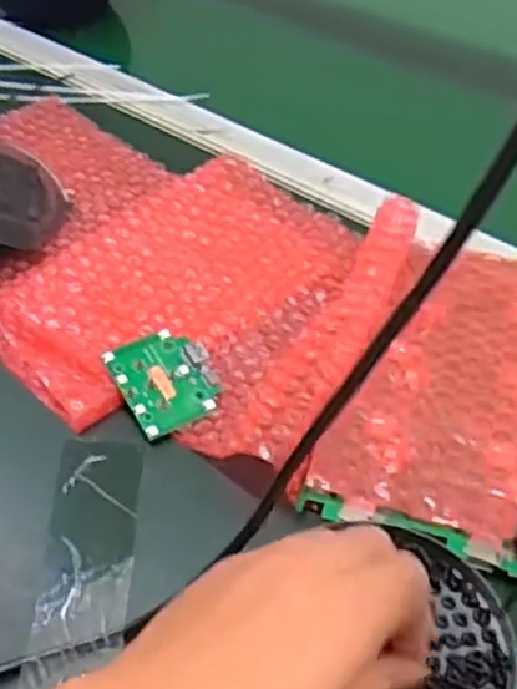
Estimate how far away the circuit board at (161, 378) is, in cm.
46.1
